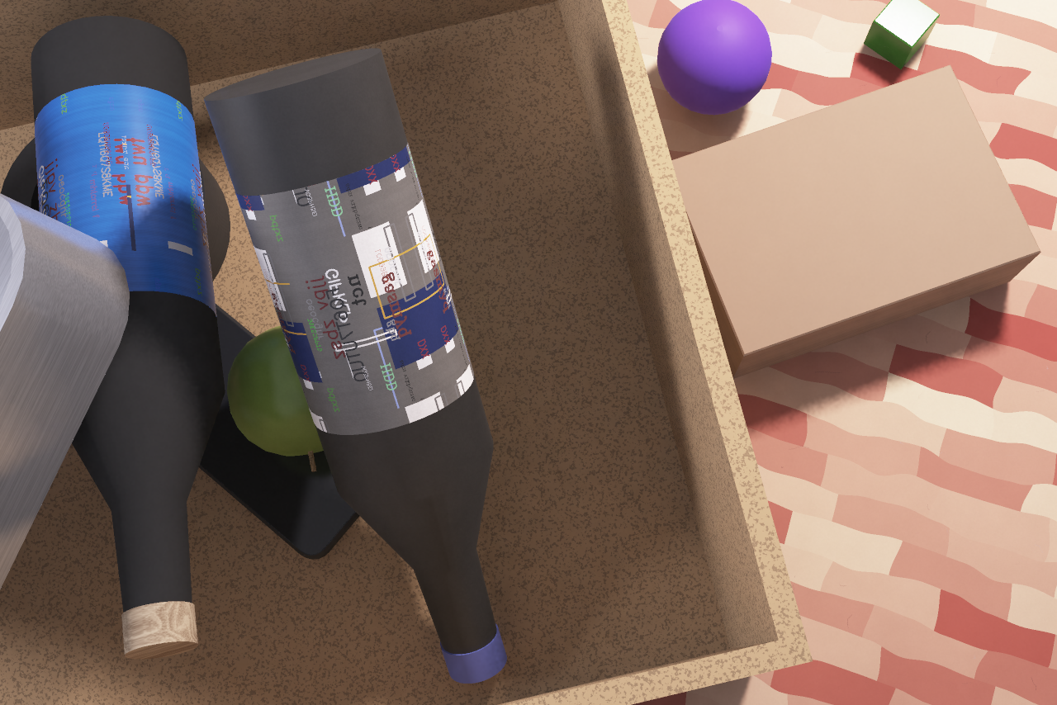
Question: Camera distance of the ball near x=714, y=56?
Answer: 651 mm

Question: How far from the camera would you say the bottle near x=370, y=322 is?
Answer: 516 mm

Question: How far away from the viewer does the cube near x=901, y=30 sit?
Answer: 685 mm

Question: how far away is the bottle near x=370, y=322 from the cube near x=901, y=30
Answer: 361 mm

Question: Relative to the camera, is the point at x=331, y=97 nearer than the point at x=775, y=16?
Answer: Yes

